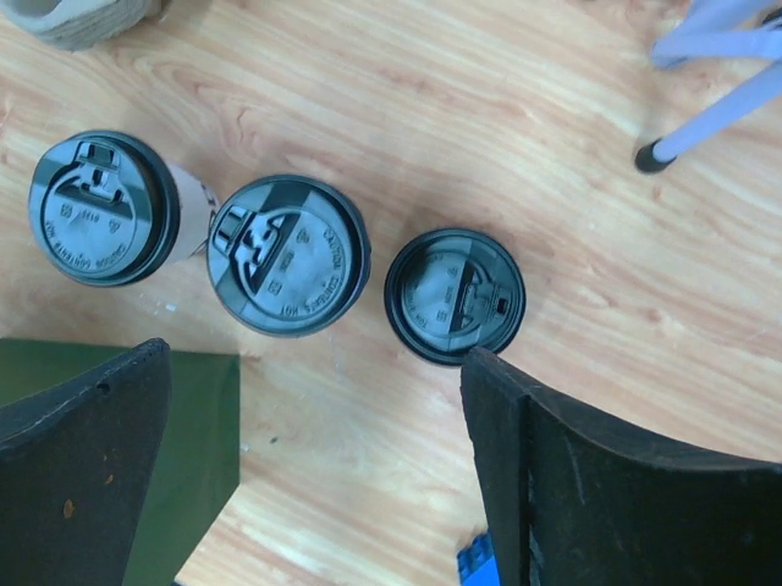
### How far apart are the fingertips and the black lid at (453, 286) in centimetres?
22.2 centimeters.

